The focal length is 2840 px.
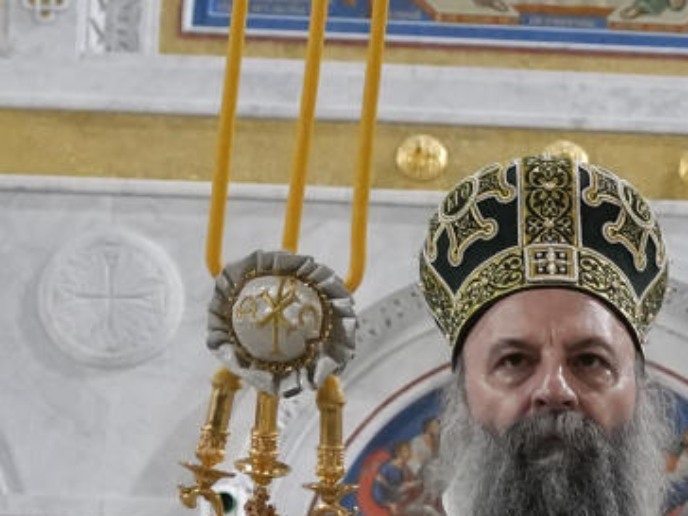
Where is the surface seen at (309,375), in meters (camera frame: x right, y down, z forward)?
(-0.04, 0.14, 3.51)

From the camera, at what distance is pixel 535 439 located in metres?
4.07

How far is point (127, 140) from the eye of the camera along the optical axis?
35.4 ft

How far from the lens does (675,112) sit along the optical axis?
35.5ft

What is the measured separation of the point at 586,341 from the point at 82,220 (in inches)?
266

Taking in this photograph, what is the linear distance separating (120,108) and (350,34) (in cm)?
99

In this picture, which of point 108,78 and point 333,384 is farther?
point 108,78

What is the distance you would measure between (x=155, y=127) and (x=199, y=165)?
0.71 ft

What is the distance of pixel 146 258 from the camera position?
35.1 feet

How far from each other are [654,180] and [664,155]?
104 millimetres

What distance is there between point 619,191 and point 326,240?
6.32 m

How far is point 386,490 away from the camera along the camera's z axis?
425 inches

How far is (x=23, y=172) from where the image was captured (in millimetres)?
10750

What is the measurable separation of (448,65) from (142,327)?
5.15 ft

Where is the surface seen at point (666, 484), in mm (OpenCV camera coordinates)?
(512, 361, 4498)

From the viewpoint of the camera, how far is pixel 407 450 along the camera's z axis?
35.5 feet

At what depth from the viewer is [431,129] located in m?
10.8

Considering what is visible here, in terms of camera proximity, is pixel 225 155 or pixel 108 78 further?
pixel 108 78

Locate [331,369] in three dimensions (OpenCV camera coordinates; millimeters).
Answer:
(-15, 139, 3559)

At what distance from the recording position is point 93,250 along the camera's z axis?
10.7 meters
